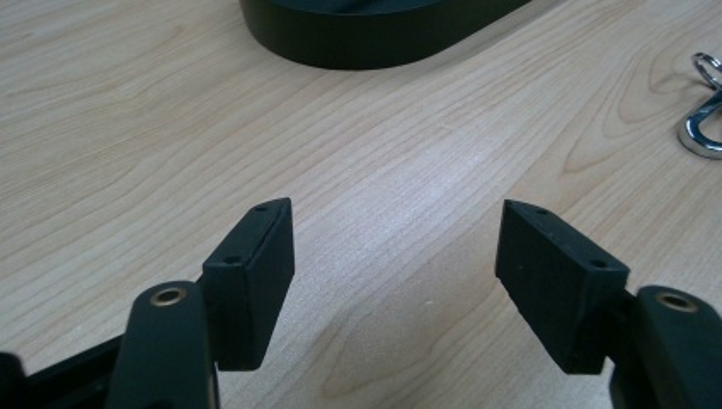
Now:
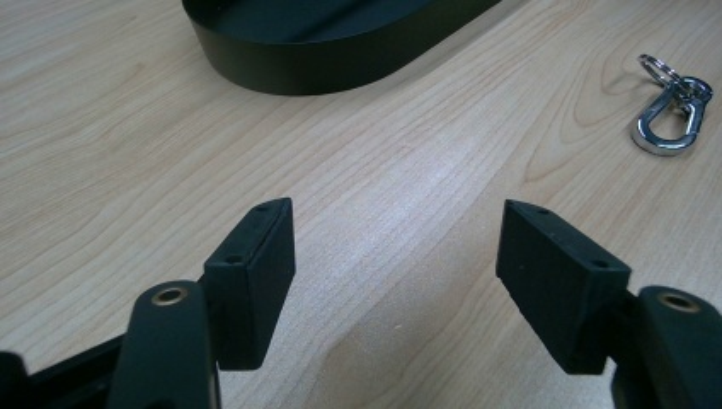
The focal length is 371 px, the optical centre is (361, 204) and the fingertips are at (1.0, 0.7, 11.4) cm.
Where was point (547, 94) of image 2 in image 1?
[592, 88]
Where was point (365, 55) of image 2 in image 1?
[409, 33]
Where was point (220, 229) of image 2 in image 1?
[253, 193]
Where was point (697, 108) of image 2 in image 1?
out of view
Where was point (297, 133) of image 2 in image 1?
[334, 106]
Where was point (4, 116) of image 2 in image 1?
[45, 67]
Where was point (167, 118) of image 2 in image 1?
[205, 81]
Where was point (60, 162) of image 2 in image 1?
[98, 116]
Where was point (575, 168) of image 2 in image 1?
[616, 163]
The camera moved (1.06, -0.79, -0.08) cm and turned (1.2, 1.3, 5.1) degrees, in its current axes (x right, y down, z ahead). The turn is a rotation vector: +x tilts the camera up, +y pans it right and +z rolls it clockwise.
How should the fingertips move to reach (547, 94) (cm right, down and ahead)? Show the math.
In image 1: (592, 88)
Lens distortion: small, but there's too little parallax to triangulate reliably
Depth by eye ≈ 18.7 cm
Right of the camera = (x - centre x) * depth / focal length = (547 - 361) * 18.7 / 371 = 9.4 cm
Down from the camera = (y - centre y) * depth / focal length = (94 - 204) * 18.7 / 371 = -5.5 cm
Offset = (right, down, depth) - fingertips = (9.4, -5.5, 18.7) - (1.0, 0.7, 11.4) = (8.4, -6.2, 7.3) cm
If I closed now, would that point be between the fingertips? no
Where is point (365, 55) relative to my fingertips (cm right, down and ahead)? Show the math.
In image 1: (409, 33)
Lens distortion: small
Without the rotation = (409, 33) rotated by (-1.2, -1.3, -5.1) degrees = (385, 40)
Shift in x = 385 - 365 = 20 px
Pixels from centre = 385 - 361 = 24 px
Depth = (focal length * move right - pixels from centre * move ahead) / shift = (371 * 1.06 - 24 * (-0.08)) / 20 = (393.26 - (-1.92)) / 20 = 395.18 / 20 = 19.8 cm
Right of the camera = (x - centre x) * depth / focal length = (365 - 361) * 19.8 / 371 = 0.2 cm
Down from the camera = (y - centre y) * depth / focal length = (55 - 204) * 19.8 / 371 = -8.0 cm
Offset = (right, down, depth) - fingertips = (0.2, -8.0, 19.8) - (1.0, 0.7, 11.4) = (-0.8, -8.7, 8.4) cm
If I closed now, would that point be between the fingertips? no
